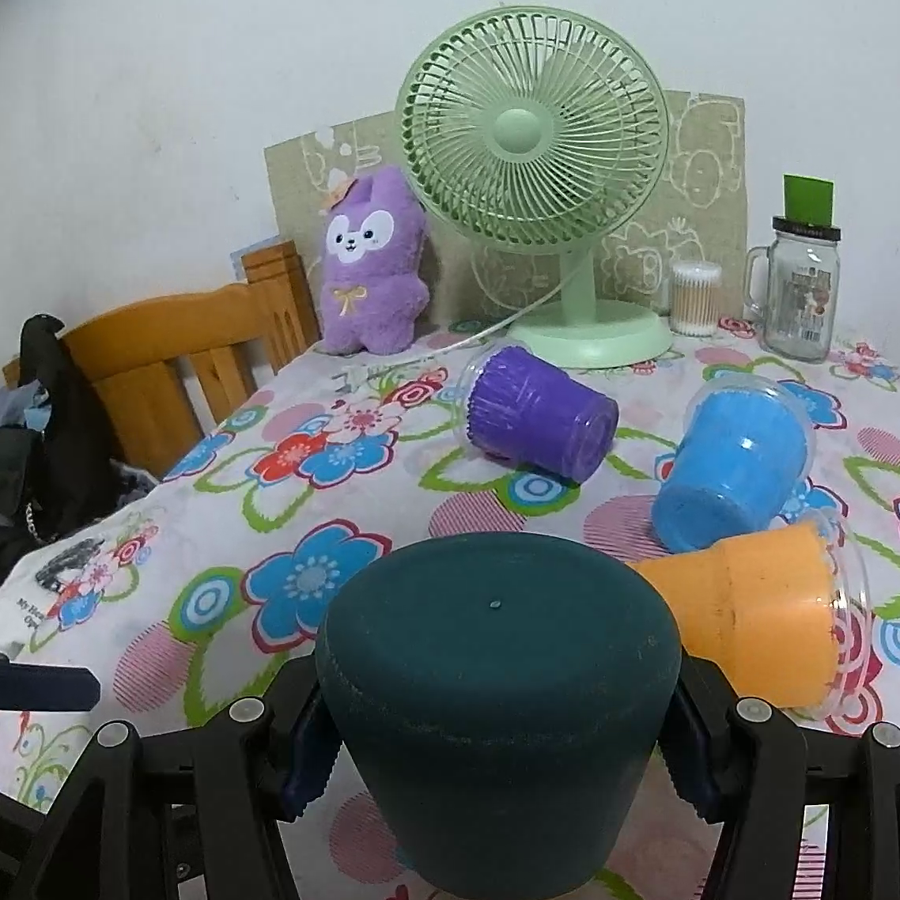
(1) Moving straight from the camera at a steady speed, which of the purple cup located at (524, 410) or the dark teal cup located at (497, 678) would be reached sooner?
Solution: The dark teal cup.
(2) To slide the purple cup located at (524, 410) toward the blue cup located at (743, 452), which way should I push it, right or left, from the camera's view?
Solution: Right.
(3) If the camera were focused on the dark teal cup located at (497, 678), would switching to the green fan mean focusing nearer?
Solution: No.
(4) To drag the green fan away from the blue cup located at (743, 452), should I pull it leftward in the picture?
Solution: Yes.
